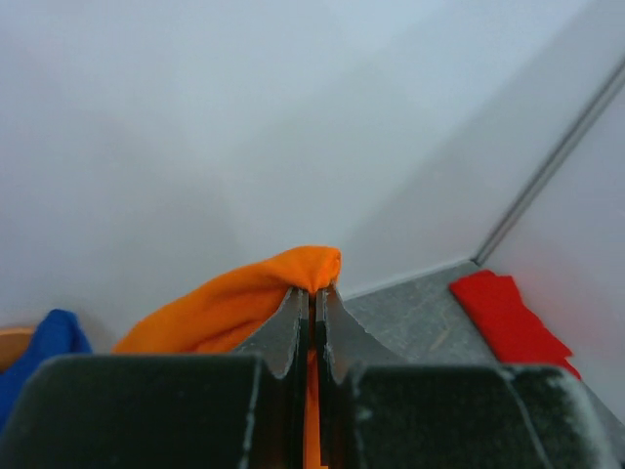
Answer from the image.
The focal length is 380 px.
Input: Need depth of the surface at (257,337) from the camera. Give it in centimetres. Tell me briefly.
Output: Somewhere near 8.6 centimeters.
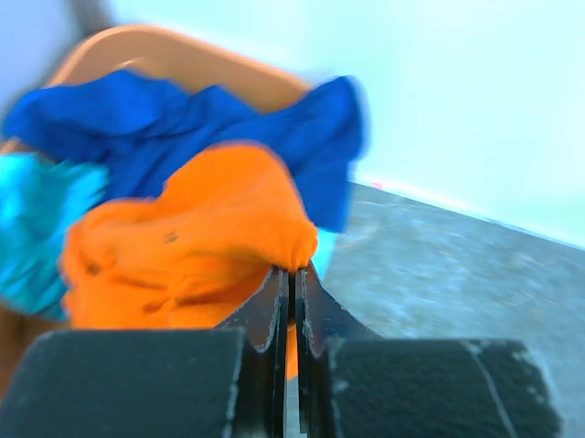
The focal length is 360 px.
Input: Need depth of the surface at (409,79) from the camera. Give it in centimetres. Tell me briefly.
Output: Somewhere near 38.8 centimeters.
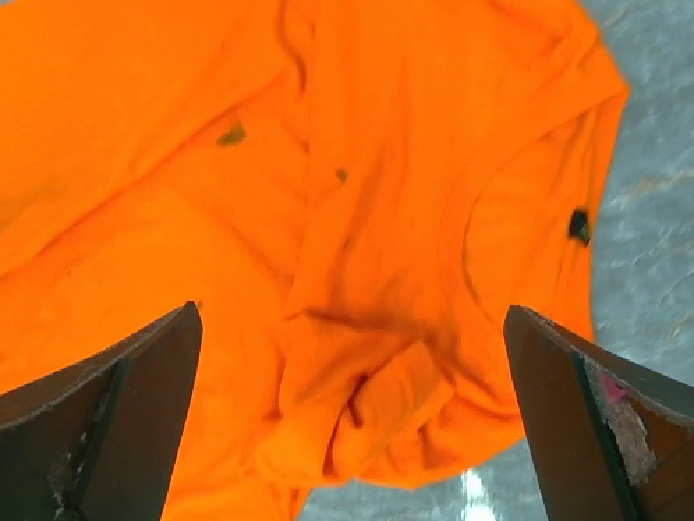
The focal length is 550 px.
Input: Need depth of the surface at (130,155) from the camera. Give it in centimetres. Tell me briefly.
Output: Somewhere near 36.0 centimeters.
